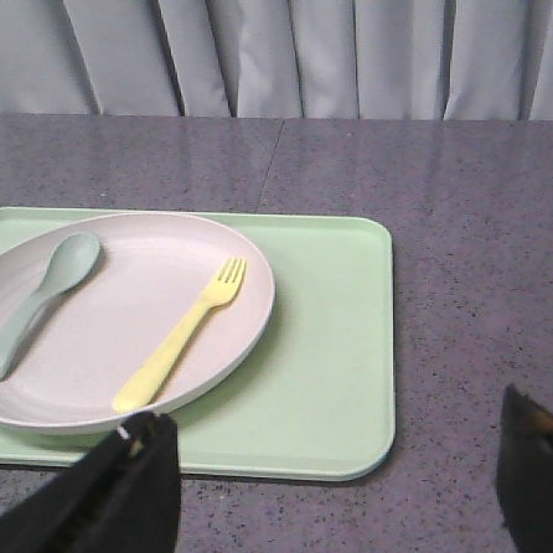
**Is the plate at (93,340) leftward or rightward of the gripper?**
left

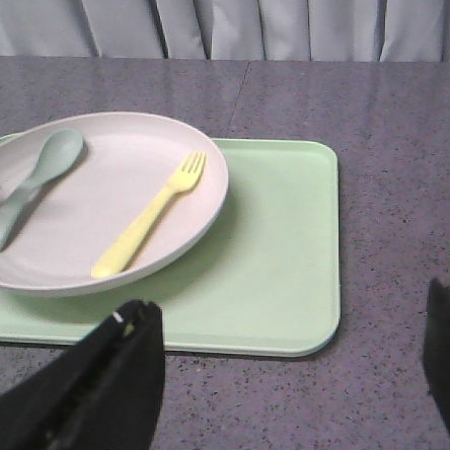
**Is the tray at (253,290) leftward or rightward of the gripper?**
left

